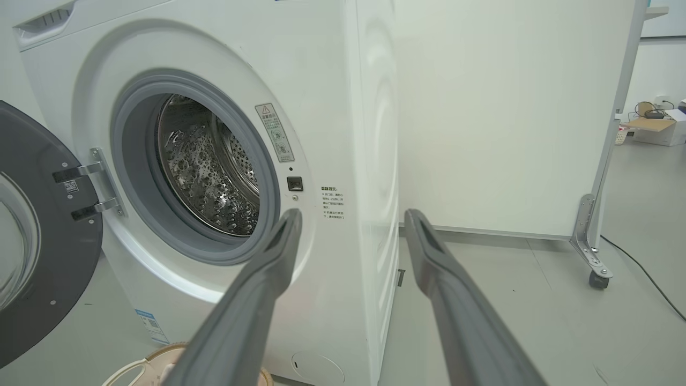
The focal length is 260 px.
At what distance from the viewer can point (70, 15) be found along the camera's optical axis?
1.112ft

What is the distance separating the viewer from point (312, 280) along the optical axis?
39.8 cm

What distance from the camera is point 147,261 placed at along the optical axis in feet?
1.67

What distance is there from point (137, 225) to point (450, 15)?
0.89m

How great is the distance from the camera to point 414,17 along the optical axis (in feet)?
2.36

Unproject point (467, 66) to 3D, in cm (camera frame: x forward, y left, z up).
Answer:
(73.0, -34.9, 35.2)

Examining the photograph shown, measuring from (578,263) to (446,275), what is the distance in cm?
107.3

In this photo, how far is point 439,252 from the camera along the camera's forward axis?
0.08 metres

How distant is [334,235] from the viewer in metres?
0.36

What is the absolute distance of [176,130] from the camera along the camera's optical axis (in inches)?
21.56

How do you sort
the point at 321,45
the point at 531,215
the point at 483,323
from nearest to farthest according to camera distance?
the point at 483,323
the point at 321,45
the point at 531,215

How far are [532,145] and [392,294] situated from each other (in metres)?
0.59

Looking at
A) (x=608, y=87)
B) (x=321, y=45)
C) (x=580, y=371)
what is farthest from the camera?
(x=608, y=87)

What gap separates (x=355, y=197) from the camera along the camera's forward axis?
0.33 m

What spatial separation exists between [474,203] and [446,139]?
0.25 metres

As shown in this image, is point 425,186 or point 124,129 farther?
point 425,186

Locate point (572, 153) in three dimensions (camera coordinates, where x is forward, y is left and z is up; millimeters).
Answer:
(739, -661, 112)

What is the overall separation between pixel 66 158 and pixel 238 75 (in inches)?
13.57

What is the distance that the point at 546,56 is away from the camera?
2.177ft

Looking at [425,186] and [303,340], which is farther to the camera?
[425,186]

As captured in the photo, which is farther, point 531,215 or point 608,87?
point 531,215

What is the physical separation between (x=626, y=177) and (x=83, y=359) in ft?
7.99

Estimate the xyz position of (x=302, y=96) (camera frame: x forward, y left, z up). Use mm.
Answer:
(295, 44, 107)
